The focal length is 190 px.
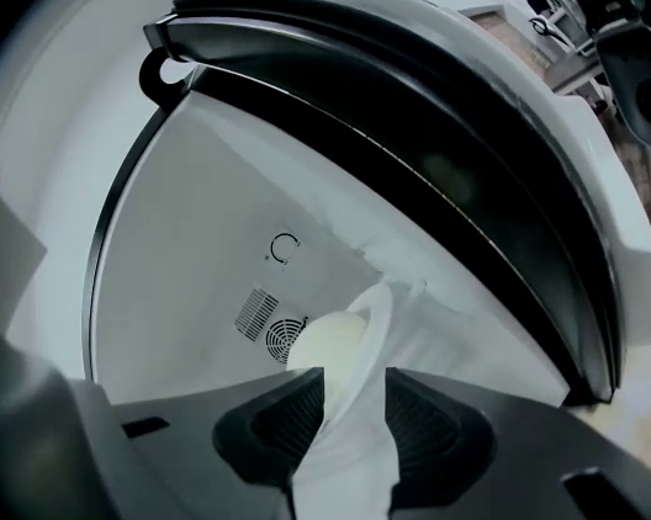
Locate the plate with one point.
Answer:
[355,373]

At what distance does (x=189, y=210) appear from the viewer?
30.5cm

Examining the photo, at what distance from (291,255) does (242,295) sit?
0.107 m

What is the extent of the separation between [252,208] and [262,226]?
1.32 inches

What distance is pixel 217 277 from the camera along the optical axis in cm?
30.0

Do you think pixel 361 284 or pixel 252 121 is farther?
pixel 361 284

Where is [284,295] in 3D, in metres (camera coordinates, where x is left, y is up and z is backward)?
(0.066, -0.055, -0.290)

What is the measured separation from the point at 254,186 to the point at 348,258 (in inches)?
7.47

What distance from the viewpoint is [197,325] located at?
30.5 centimetres

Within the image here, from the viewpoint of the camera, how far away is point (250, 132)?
8.6cm

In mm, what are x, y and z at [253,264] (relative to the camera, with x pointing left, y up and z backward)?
(116, -6, -295)

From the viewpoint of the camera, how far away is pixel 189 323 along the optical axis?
0.306 m

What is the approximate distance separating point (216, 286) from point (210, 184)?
0.178m

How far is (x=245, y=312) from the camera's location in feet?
0.973

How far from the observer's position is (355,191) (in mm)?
81

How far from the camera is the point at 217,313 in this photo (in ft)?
0.989

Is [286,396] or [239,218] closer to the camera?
[286,396]
